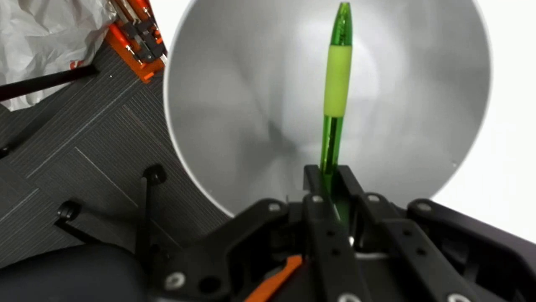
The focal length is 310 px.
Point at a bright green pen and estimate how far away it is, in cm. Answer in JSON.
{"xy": [339, 55], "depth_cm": 13.2}
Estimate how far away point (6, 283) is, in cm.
69.3
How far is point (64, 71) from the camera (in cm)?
82.5
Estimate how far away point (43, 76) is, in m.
0.72
